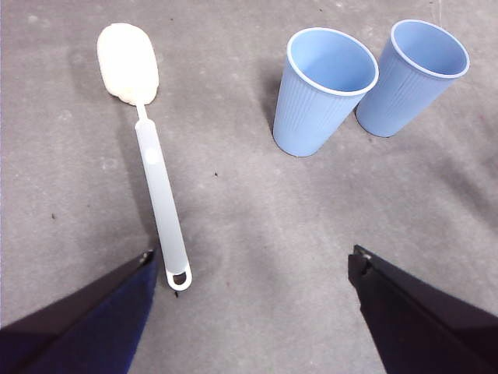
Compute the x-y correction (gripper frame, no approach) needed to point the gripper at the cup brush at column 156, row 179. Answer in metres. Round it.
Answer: Left: 0.09 metres, down: 0.03 metres
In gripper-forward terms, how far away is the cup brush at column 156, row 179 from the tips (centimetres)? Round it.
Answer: About 18 centimetres
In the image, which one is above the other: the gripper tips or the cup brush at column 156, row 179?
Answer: The cup brush at column 156, row 179
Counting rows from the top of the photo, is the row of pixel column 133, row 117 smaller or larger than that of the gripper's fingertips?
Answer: Smaller
